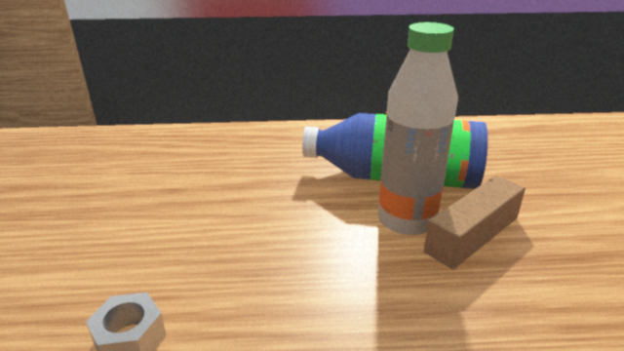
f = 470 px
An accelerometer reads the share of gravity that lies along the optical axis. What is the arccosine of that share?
59°
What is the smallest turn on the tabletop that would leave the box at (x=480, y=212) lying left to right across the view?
42°
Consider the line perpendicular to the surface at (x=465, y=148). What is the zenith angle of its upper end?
53°
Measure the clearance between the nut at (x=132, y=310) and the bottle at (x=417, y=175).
19.2 cm
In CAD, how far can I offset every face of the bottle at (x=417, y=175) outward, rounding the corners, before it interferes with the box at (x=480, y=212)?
1.3 cm
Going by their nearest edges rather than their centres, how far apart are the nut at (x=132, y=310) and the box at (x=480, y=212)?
19.7 cm
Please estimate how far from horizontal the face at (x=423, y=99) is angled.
69°
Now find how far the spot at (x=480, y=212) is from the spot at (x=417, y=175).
5.6 cm
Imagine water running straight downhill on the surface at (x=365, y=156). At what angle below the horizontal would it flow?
79°
